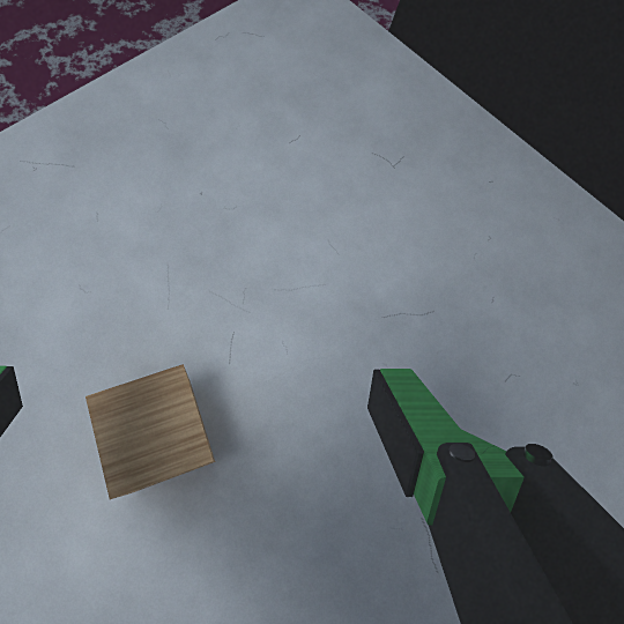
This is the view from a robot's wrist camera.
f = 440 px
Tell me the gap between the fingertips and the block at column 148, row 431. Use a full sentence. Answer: The straight-line distance between the gripper tips and the block at column 148, row 431 is 73 millimeters.
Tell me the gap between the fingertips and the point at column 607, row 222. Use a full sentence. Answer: The straight-line distance between the gripper tips and the point at column 607, row 222 is 299 millimeters.
